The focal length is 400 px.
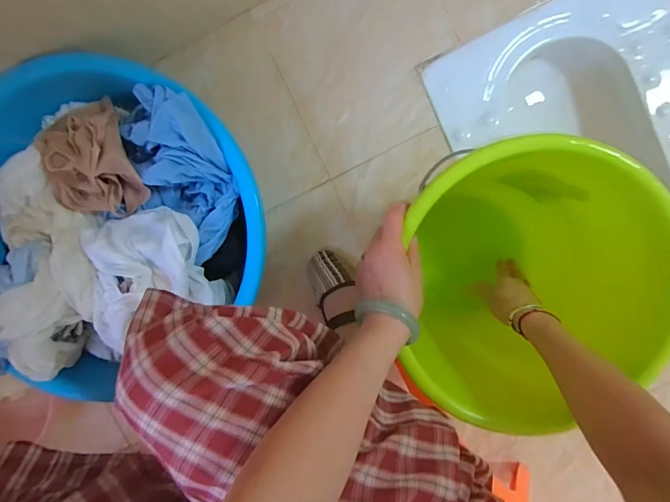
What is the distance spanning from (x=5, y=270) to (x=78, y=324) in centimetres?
11.8

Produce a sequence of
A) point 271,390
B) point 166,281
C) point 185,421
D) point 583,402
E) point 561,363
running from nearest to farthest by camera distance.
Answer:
1. point 185,421
2. point 271,390
3. point 583,402
4. point 561,363
5. point 166,281

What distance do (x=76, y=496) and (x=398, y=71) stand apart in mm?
729

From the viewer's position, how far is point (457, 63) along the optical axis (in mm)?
679

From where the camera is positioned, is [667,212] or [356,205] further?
[356,205]

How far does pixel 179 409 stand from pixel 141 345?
0.065 meters

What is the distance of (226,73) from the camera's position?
0.708 metres

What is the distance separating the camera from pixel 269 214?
0.734 meters

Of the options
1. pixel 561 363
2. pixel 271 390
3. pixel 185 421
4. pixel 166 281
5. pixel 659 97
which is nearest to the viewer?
pixel 185 421

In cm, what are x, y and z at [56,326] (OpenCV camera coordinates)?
(-38.1, 10.3, 54.6)

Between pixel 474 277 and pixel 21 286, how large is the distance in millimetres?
669

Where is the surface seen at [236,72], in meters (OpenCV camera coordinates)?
(-0.174, -0.316, 0.705)

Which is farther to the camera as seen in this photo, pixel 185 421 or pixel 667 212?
pixel 667 212

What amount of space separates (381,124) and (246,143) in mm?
246

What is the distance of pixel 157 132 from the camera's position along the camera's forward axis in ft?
1.715

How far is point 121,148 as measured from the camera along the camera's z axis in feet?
1.750

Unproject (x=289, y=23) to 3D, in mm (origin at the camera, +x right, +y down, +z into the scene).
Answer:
(-78, -391, 682)

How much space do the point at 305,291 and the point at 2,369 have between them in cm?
48.2

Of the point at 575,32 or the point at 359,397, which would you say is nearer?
the point at 359,397

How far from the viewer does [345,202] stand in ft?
2.327

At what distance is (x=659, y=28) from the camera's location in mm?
644

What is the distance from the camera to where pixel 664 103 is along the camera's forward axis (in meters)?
0.653

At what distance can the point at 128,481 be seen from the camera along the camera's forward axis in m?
0.440
